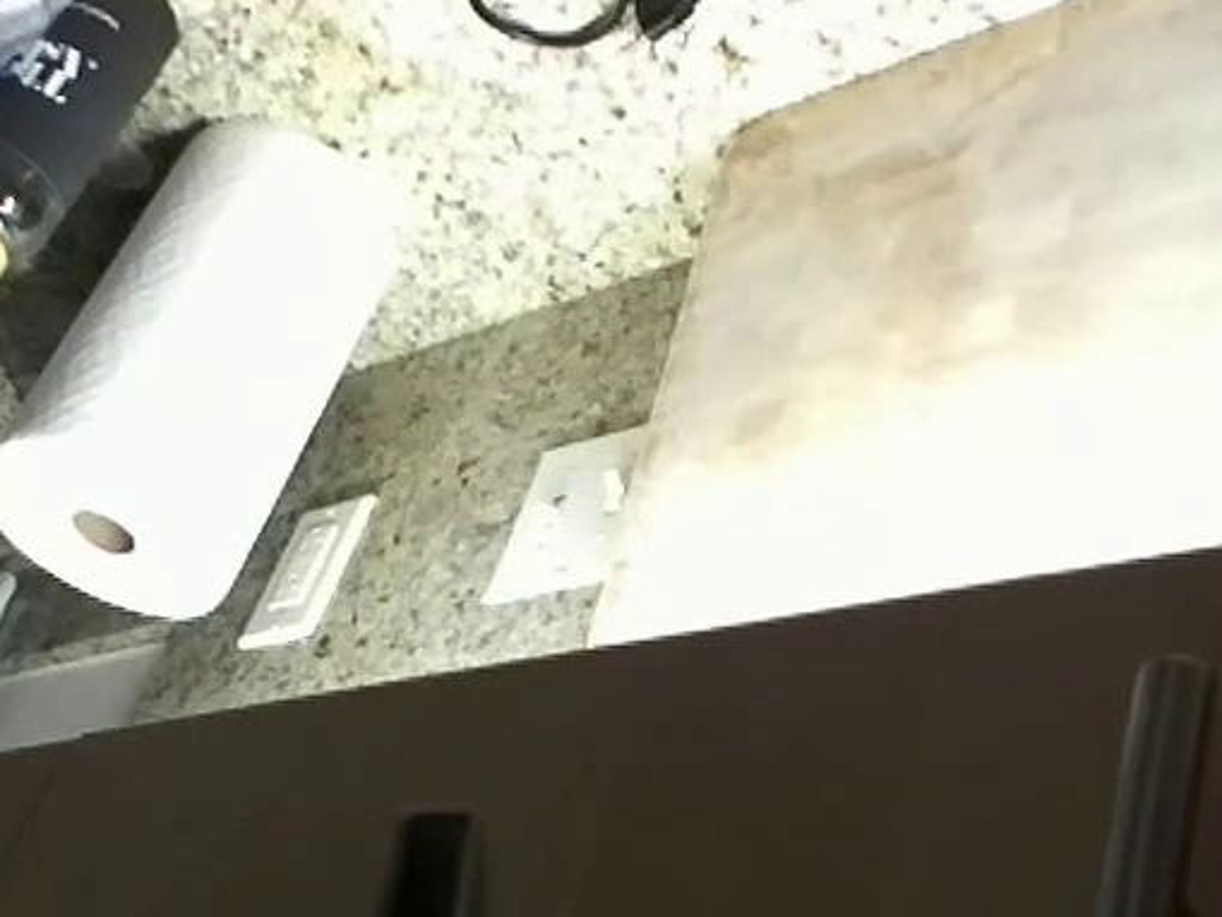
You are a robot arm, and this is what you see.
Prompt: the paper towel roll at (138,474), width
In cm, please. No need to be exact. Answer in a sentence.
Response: From the image, the width of the paper towel roll at (138,474) is estimated at 15 centimeters.

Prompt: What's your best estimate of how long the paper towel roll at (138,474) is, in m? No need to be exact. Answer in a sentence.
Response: In real life, the paper towel roll at (138,474) is about 0.32 meters long.

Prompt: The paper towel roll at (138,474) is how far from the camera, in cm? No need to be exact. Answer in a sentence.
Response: The z-distance from the camera to the paper towel roll at (138,474) is 101 centimeters.

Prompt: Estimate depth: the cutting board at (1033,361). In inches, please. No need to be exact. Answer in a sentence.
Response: Seen from the camera, the cutting board at (1033,361) lies at a depth of 31 inches.

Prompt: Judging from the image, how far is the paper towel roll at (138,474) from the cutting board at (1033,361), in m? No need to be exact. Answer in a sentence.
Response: The paper towel roll at (138,474) and the cutting board at (1033,361) are 0.52 meters apart.

